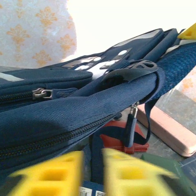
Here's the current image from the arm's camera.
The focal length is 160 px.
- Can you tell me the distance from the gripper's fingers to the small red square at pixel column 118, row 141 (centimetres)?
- 23.3 cm
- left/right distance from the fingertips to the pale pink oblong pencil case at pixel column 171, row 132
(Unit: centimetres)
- right: 17.8 cm
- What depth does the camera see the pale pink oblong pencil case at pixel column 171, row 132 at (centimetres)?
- 35.6 cm
